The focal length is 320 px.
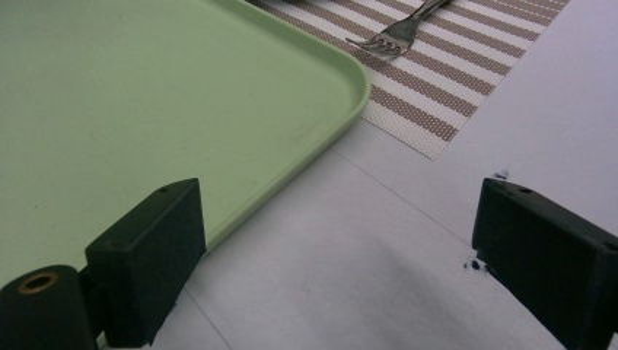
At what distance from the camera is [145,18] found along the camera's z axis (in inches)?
9.24

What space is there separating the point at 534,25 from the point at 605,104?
3.14 inches

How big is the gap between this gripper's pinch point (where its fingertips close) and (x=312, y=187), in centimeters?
4.2

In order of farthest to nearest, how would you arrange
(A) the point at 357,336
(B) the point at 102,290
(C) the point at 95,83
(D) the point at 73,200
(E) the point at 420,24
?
(E) the point at 420,24, (C) the point at 95,83, (D) the point at 73,200, (A) the point at 357,336, (B) the point at 102,290

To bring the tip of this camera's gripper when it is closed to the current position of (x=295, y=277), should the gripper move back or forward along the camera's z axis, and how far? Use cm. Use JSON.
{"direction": "forward", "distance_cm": 1.8}

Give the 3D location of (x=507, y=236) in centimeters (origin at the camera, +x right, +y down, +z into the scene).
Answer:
(5.1, 1.6, 8.1)

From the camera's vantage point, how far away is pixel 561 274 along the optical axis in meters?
0.07

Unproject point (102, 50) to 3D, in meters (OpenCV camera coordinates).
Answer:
(-0.140, -0.085, 0.214)

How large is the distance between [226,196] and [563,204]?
0.518 feet

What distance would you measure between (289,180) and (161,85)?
108mm

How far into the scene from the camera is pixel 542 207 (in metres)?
0.07

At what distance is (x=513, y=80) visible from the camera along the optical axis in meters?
0.19

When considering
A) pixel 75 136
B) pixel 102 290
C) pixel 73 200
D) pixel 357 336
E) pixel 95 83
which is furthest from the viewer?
pixel 95 83

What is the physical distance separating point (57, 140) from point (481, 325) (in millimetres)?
221

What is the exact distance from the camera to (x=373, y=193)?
0.498 ft

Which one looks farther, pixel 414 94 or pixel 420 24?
pixel 420 24

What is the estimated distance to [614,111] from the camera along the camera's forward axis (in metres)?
0.18

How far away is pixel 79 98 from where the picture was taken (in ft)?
0.62

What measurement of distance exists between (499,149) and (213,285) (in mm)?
154

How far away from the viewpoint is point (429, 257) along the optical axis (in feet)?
0.44

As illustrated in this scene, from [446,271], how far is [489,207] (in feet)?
0.18

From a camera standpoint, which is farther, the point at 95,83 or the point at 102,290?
the point at 95,83

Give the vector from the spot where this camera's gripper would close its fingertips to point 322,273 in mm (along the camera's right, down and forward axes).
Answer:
(-3, 34, 19)

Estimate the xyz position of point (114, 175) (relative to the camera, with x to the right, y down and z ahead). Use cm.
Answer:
(-9.7, 0.1, 15.7)

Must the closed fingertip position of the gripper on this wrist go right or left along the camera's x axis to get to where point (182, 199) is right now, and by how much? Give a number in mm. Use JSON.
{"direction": "left", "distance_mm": 41}

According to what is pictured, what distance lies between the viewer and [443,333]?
11.8 cm
